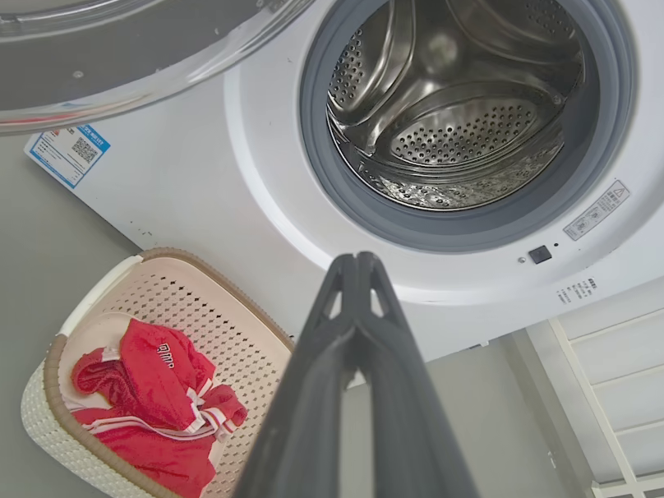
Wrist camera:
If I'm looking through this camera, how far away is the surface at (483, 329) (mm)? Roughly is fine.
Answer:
565 mm
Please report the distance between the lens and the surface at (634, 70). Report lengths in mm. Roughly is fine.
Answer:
352 mm
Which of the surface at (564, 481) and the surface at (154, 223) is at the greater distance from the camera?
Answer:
the surface at (564, 481)
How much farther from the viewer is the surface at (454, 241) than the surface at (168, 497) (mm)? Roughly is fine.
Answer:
136 mm
